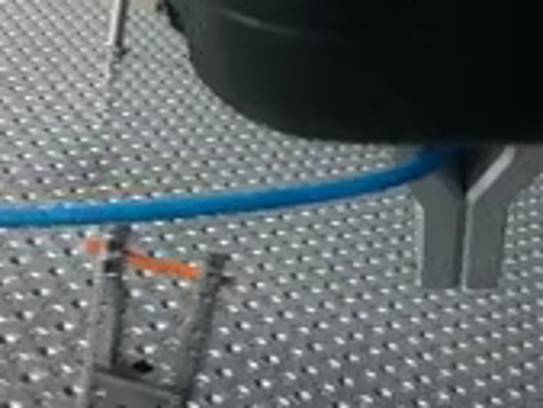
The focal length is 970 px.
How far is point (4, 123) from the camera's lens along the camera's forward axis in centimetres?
65.0

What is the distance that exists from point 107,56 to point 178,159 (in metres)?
0.153

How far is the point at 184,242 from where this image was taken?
578mm

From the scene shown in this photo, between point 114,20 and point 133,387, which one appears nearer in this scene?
point 133,387

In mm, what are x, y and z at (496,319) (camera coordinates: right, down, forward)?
(136, 70, 580)

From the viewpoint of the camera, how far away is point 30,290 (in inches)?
20.18

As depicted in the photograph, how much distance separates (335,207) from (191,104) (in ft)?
0.487

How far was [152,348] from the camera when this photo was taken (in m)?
0.495

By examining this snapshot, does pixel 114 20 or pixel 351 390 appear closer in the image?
pixel 351 390

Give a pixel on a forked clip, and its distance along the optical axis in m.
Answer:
(136, 396), 0.292 m

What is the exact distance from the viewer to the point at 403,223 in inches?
25.66

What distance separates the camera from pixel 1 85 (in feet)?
2.269

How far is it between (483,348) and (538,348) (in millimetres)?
38

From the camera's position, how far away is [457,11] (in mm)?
80

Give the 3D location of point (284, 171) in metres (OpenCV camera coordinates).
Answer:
(0.009, -0.022, 0.677)

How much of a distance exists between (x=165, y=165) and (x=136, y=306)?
152 millimetres

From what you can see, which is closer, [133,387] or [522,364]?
[133,387]

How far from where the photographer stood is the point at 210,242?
583 millimetres
